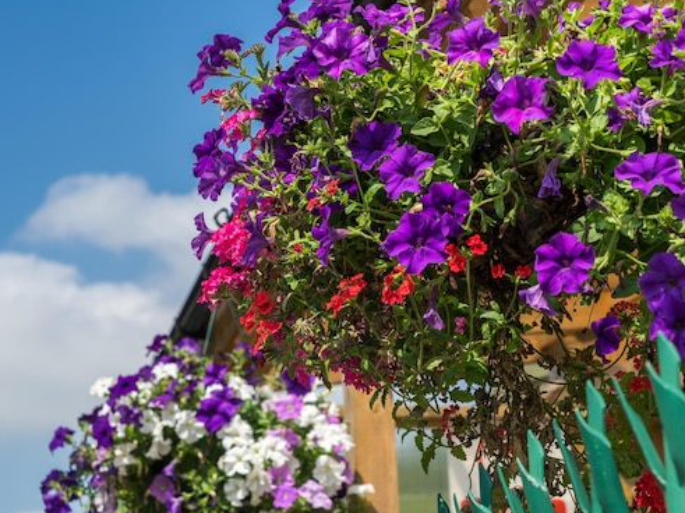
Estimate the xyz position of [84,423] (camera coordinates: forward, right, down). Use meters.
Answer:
(5.73, -1.23, 0.80)

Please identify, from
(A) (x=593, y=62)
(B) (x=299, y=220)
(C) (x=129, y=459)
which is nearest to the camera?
(A) (x=593, y=62)

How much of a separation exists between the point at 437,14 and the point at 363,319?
52 cm

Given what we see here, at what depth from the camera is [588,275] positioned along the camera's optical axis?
5.60 ft

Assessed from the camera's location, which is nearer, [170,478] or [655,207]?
[655,207]

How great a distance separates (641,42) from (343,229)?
53cm

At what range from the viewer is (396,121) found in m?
1.89

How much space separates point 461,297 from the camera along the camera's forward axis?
1.95 meters

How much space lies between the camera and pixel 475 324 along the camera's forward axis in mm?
1905

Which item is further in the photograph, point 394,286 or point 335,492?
point 335,492

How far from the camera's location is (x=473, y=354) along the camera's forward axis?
1.86 m

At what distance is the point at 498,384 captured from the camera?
6.88 feet

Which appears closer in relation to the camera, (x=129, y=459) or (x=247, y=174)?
(x=247, y=174)

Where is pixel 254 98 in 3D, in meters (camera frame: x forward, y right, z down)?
(2.09, -0.15, -0.27)

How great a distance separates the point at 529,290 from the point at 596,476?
0.30m

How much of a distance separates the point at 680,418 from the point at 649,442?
0.24 ft

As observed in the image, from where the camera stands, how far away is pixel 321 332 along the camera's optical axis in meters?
2.05

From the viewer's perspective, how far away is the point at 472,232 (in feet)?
6.06

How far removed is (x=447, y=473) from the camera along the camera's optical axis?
223 inches

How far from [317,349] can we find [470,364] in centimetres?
31

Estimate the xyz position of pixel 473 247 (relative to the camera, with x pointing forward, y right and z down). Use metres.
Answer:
(1.80, 0.20, -0.01)

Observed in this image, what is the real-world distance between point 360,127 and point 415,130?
0.09 metres

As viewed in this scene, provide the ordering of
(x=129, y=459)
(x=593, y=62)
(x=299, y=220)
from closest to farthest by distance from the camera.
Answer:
(x=593, y=62) → (x=299, y=220) → (x=129, y=459)
